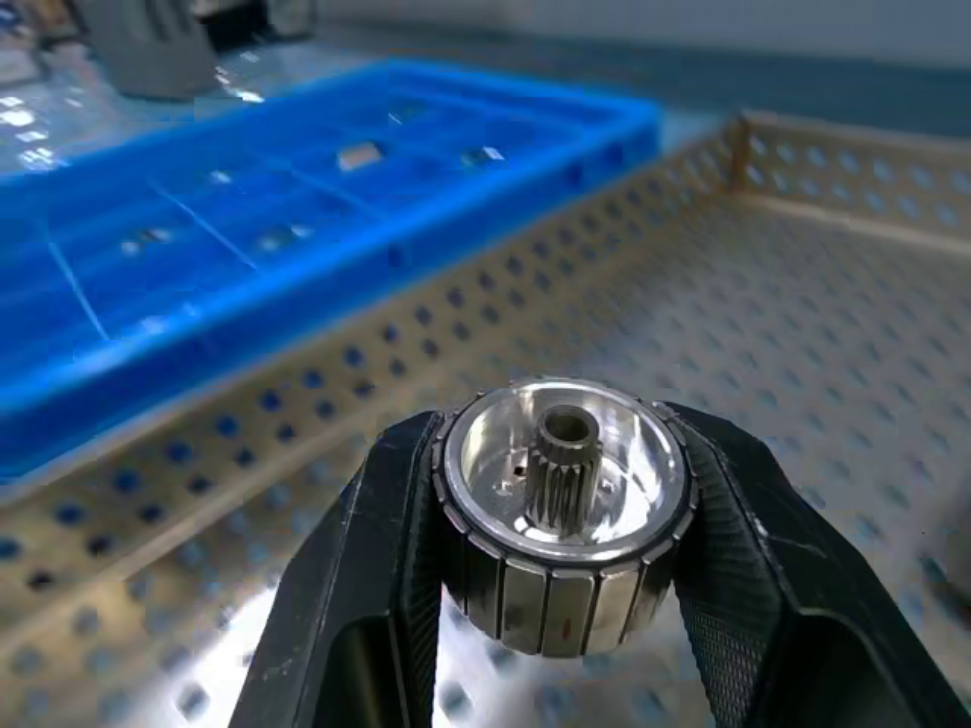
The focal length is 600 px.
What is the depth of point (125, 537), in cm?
16.6
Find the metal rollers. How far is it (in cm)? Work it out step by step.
Pixel: (569, 610)
Edge pixels: (448, 555), (655, 609)
Size in pixels = sqrt((655 - 448)^2 + (609 - 555)^2) = 214 px
Physical size: about 2.8 cm
Distance from the camera = focal length * physical size / size in pixels = 600 * 2.8 / 214 = 7.9 cm
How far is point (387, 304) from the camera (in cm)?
19.6
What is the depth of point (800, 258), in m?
0.252
